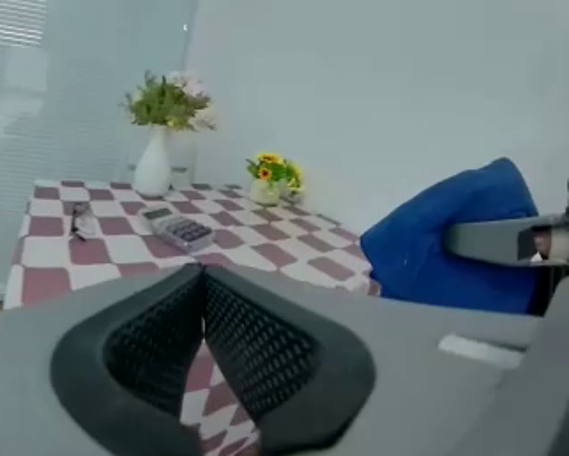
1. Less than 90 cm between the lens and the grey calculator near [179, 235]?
Yes.
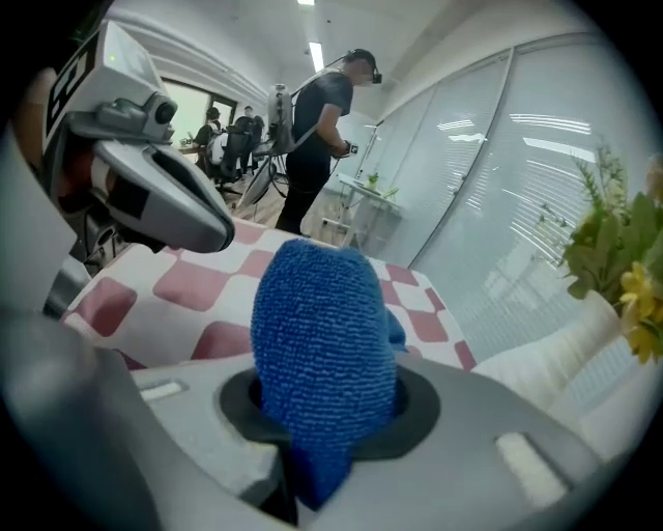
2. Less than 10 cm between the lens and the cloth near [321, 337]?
Yes.
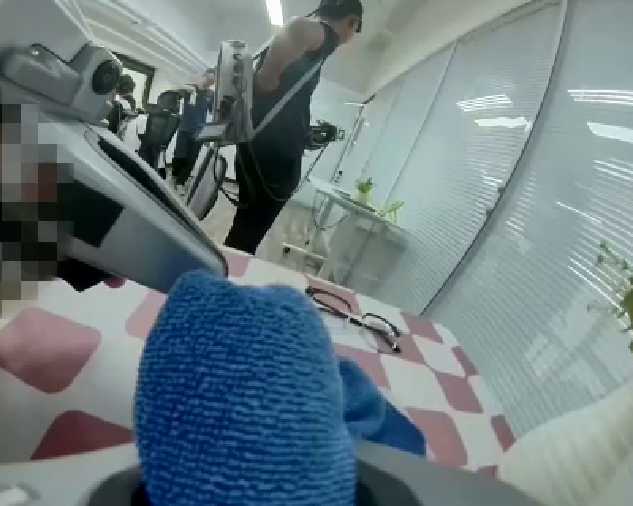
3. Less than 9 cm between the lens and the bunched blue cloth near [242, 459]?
Yes.
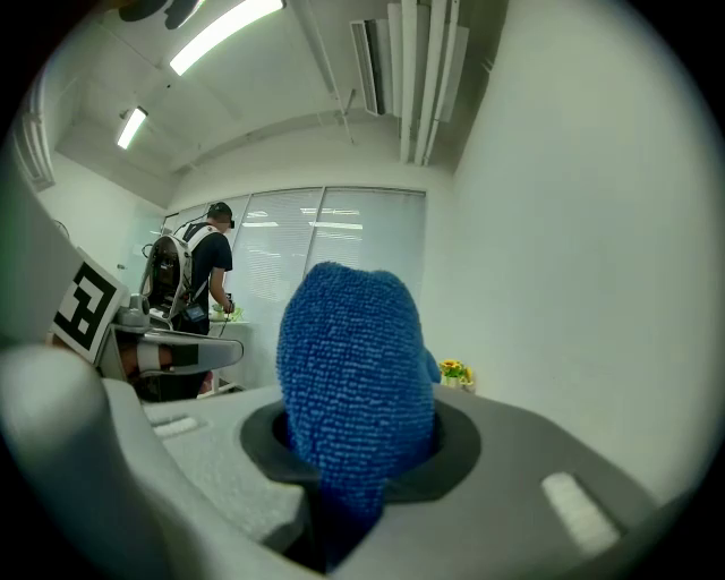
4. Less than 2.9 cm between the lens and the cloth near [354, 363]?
No.
